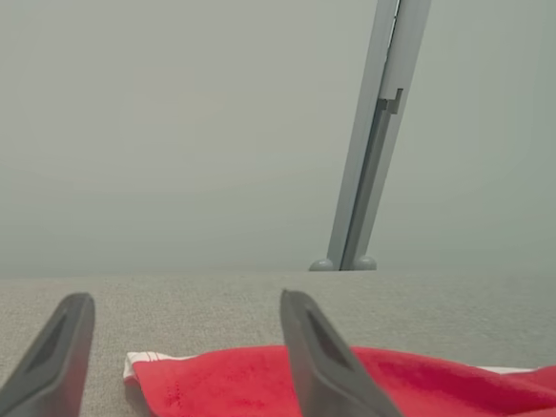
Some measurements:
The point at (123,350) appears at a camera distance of 29cm.
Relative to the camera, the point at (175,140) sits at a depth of 64cm.
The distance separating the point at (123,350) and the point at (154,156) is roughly 40cm.
